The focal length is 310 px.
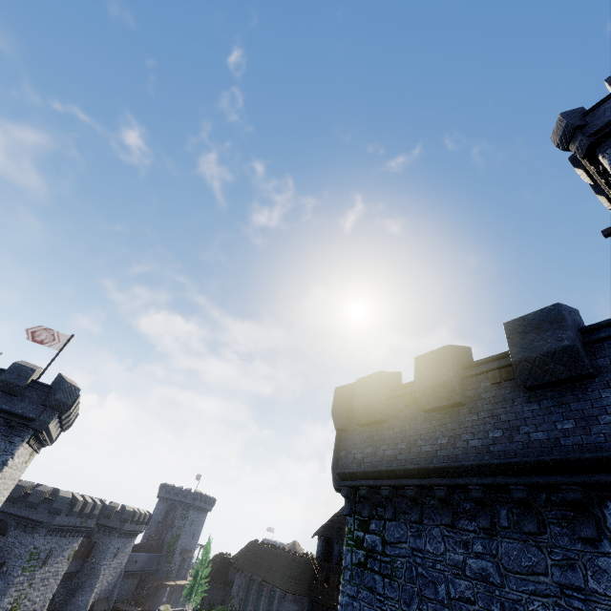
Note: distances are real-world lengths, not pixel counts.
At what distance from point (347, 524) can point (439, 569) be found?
3811 mm

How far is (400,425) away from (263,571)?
42.9 metres

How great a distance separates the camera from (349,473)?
11008 mm

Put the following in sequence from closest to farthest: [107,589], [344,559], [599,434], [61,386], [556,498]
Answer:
[599,434] → [556,498] → [344,559] → [61,386] → [107,589]

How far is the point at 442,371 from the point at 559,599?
4.96m

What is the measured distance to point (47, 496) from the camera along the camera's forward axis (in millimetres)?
36594

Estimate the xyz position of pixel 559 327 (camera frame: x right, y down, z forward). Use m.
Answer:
(5.87, 0.52, 7.05)

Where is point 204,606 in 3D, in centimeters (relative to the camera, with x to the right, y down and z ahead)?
(-1567, 4686, 4753)

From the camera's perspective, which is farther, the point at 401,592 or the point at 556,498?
the point at 401,592

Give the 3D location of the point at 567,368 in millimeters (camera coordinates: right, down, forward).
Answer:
(5740, 1370, 6691)

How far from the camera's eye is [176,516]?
245ft

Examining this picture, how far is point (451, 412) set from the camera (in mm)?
8875

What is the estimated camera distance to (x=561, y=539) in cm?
606

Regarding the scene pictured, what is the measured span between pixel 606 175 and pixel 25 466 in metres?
43.4

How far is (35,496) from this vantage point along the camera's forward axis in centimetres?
3569

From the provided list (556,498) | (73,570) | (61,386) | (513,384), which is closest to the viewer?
(556,498)

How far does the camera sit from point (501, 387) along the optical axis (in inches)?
316

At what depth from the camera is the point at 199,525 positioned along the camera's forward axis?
78.8m

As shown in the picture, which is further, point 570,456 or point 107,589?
point 107,589

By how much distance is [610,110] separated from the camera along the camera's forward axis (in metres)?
14.8

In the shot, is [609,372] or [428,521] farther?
[428,521]

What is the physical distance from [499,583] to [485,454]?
2490 millimetres

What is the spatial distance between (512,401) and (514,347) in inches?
53.4
